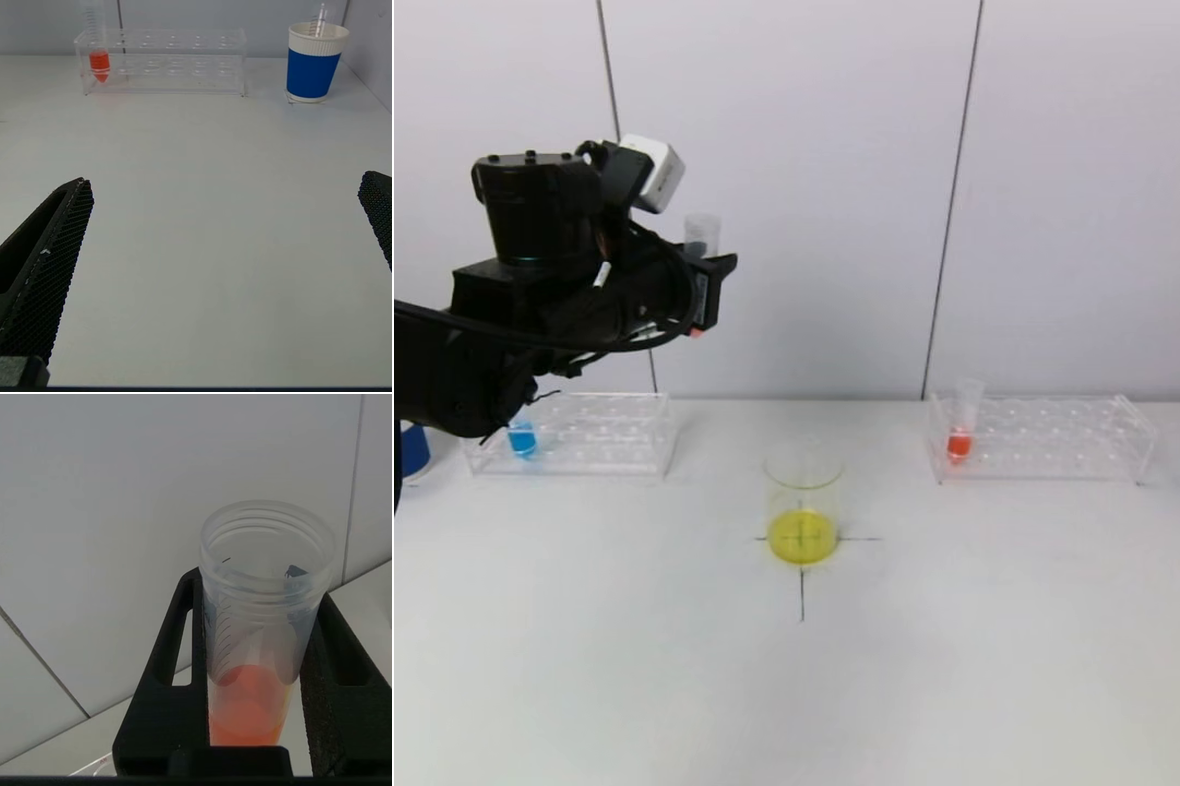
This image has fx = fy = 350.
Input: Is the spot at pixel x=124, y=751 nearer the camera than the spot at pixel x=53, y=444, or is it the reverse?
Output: spot at pixel x=124, y=751
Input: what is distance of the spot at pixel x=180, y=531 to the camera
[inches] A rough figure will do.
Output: 14
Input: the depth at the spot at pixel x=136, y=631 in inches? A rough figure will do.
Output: 16
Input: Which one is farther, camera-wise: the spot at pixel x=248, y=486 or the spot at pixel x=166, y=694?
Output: spot at pixel x=248, y=486
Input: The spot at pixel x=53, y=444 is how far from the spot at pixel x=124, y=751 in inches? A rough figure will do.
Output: 10
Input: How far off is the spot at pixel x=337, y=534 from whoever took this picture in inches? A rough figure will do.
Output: 18
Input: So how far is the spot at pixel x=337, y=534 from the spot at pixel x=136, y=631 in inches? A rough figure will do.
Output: 11
